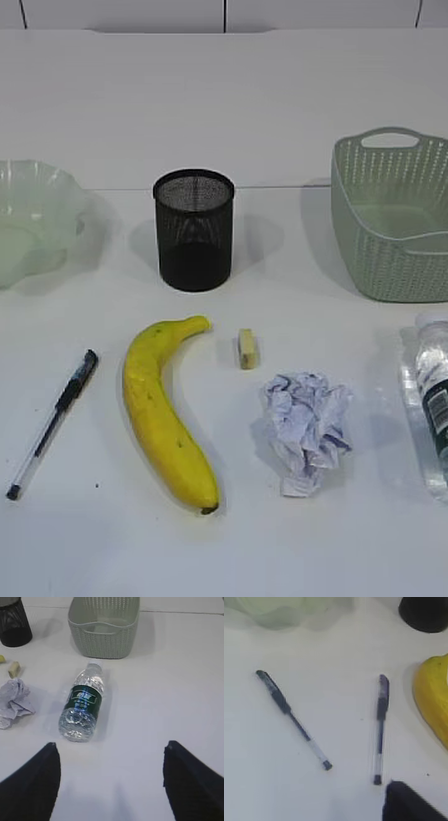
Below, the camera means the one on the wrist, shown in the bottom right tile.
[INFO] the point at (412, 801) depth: 0.107 meters
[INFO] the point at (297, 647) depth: 0.519 meters
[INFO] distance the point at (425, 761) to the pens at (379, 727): 0.063 meters
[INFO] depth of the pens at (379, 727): 0.472 meters
